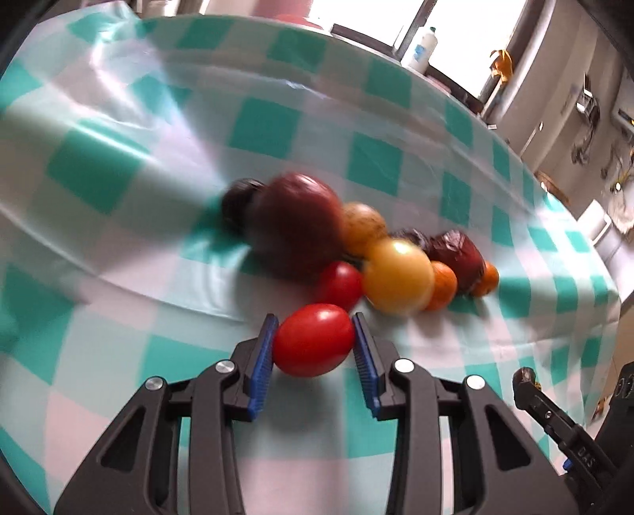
Is the width of the large dark red fruit at <293, 226> smaller than 1.1 inches?
nope
Measured from the camera's view, what's the offset of the large dark red fruit at <293, 226> from the red tomato at <313, 340> in left/right, up/down and forward/back?
left: 0.4 inches, then up: 2.0 inches, then forward: 1.1 inches
